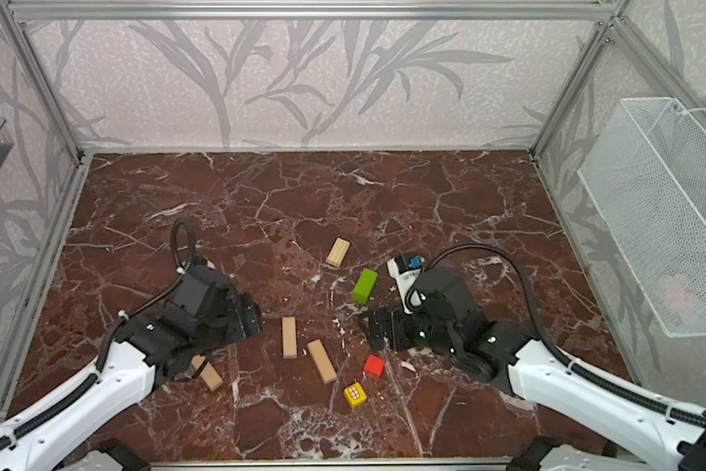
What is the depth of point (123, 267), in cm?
102.9
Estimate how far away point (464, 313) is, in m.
0.648
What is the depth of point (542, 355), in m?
0.569
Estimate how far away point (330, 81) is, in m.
1.134
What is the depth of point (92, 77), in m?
1.108
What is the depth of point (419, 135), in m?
1.266
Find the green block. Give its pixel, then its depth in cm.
(364, 283), 97.8 cm
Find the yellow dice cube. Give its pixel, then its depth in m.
(355, 394), 0.840 m
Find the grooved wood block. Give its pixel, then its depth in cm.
(341, 246), 104.6 cm
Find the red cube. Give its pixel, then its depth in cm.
(374, 365), 88.7 cm
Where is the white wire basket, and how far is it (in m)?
(681, 254), 0.808 m
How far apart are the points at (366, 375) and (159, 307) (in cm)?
42.8
